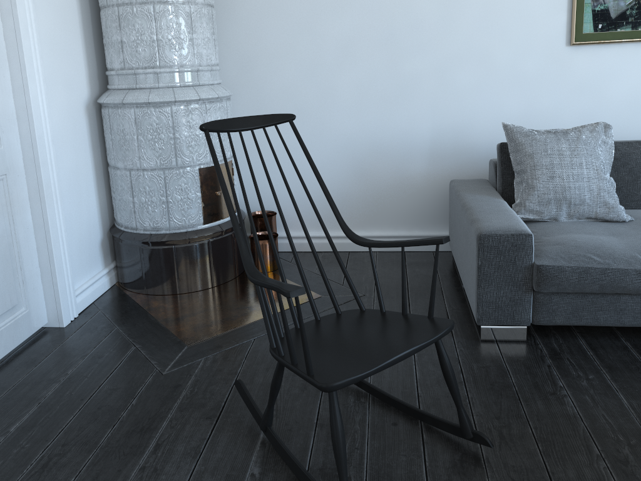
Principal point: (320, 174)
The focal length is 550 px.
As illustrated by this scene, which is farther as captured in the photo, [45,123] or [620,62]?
[620,62]

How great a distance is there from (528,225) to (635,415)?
3.25 feet

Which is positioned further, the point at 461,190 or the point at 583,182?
the point at 461,190

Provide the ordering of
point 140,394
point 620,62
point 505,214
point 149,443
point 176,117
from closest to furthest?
1. point 149,443
2. point 140,394
3. point 505,214
4. point 176,117
5. point 620,62

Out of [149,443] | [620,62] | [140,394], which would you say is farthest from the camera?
[620,62]

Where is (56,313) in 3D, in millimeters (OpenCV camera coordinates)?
(-1255, 658, 2616)

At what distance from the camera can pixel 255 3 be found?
327 centimetres

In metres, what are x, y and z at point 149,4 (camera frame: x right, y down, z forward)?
(-0.84, -0.84, 2.72)

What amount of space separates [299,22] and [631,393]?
8.05 feet

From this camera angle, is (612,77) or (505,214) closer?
(505,214)

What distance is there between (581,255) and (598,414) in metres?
0.63

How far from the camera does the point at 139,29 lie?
8.99ft

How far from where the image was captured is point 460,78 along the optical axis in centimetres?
322

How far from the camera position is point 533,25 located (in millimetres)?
3115

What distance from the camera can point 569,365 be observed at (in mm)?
2119

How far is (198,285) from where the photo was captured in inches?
117

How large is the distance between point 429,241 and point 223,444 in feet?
3.03

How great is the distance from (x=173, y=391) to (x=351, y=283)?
801 millimetres

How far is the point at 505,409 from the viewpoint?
187cm

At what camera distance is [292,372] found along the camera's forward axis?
2155mm

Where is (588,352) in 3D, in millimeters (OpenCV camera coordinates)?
(1080, 715, 2220)

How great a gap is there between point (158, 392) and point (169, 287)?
36.1 inches

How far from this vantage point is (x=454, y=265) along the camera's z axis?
10.4 ft
